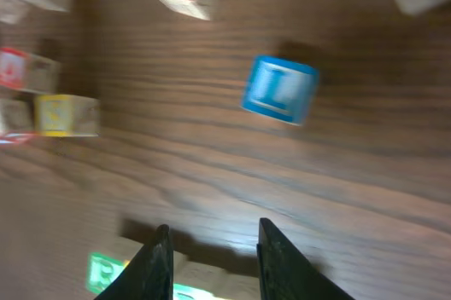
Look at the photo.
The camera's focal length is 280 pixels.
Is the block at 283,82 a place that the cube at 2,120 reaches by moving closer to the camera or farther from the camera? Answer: Closer.
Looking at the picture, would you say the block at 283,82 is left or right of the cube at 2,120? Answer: Right.
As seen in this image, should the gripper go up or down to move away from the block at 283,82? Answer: Down.
